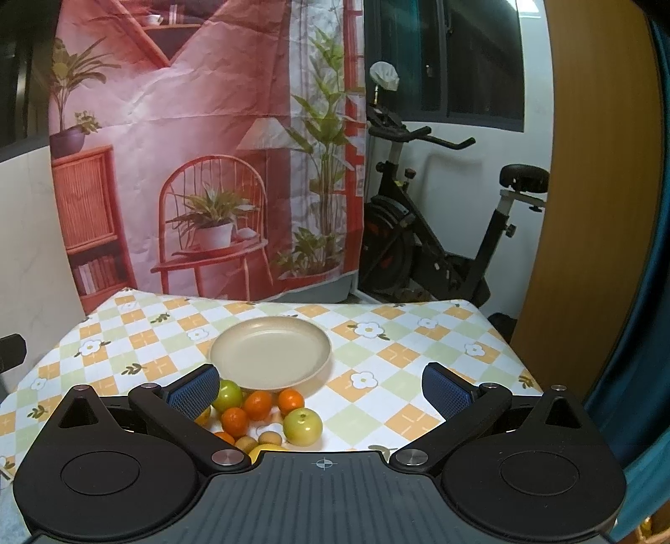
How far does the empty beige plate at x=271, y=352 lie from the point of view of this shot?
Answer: Roughly 51.6 cm
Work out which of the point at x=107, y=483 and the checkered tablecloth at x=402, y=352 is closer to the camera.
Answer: The point at x=107, y=483
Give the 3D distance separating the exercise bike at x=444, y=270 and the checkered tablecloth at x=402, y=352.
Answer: Roughly 81.4 cm
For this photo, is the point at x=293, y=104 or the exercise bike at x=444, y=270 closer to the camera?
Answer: The point at x=293, y=104
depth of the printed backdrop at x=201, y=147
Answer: Roughly 90.5 cm
